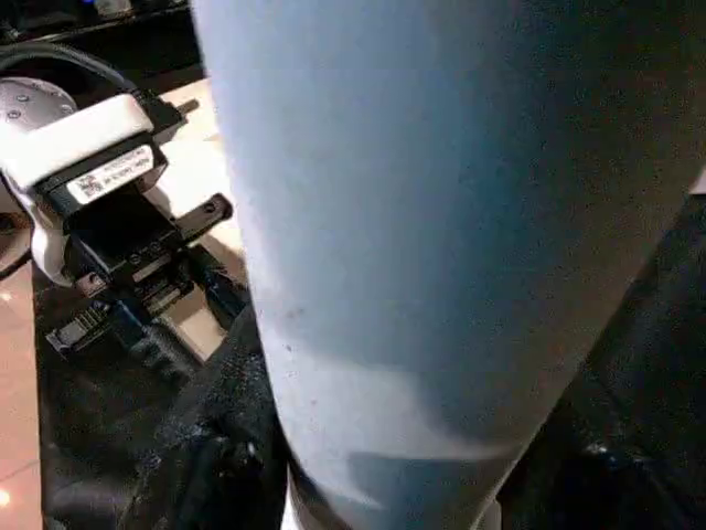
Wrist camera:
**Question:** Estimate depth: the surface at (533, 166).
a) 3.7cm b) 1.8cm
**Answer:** a

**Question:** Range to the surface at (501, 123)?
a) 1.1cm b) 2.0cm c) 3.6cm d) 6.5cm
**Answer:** c

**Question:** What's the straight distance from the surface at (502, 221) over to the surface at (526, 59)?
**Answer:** 1.4cm.

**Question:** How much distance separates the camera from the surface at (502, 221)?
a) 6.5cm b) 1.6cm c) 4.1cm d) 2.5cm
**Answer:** c

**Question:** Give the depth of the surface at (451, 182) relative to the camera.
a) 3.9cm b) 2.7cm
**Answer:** a

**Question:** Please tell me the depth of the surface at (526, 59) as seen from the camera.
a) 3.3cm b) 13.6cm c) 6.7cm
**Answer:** a

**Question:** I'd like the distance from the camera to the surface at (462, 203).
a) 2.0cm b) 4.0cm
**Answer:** b

